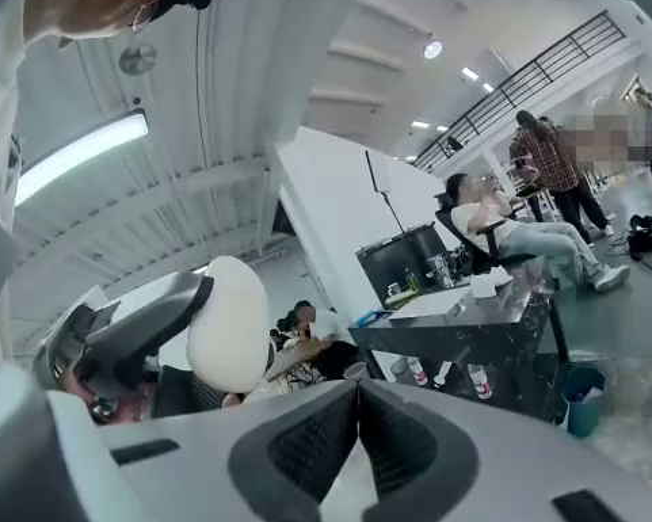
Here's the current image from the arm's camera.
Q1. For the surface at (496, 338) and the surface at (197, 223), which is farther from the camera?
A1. the surface at (197, 223)

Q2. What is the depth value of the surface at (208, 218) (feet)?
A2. 9.9 feet

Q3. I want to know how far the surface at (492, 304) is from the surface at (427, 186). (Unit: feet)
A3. 14.3 feet

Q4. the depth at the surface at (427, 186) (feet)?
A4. 13.4 feet

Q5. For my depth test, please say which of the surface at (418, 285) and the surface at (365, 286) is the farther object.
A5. the surface at (365, 286)

